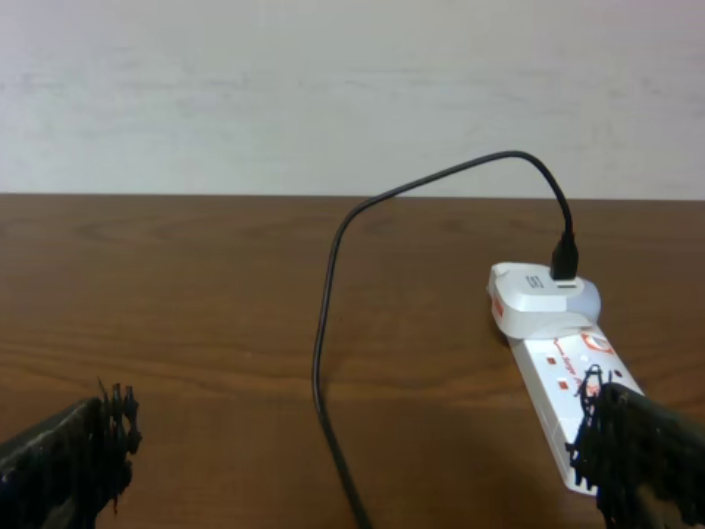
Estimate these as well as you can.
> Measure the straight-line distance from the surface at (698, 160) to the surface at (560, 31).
24.3 centimeters
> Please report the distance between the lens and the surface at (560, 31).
51.9 centimeters
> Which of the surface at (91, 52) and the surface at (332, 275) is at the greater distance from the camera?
the surface at (91, 52)
